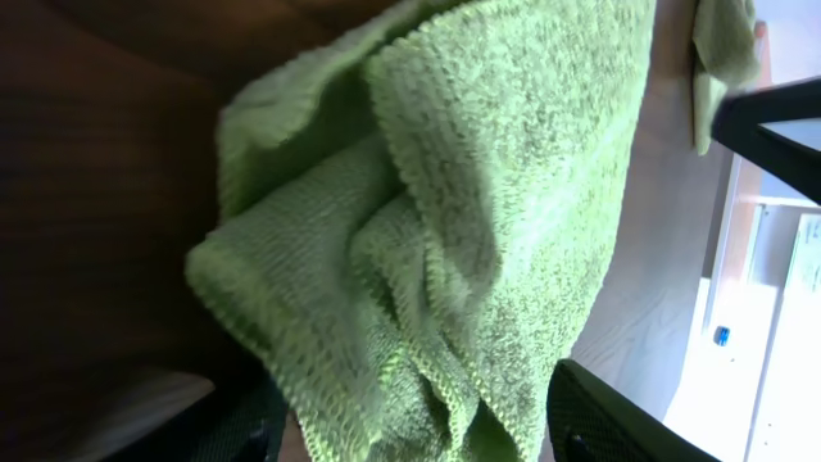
* **gap fingertips the green cloth @ (x=398, y=268):** 3.2 cm
